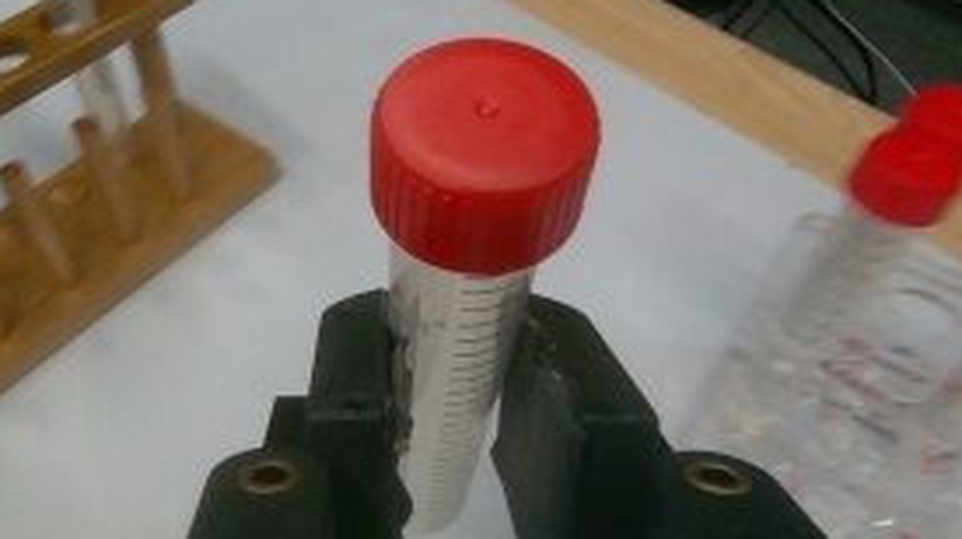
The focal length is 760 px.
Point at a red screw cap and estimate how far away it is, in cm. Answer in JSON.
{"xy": [911, 169], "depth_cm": 15.7}
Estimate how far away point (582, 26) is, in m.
0.449
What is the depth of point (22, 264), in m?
0.299
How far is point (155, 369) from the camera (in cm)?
28.5
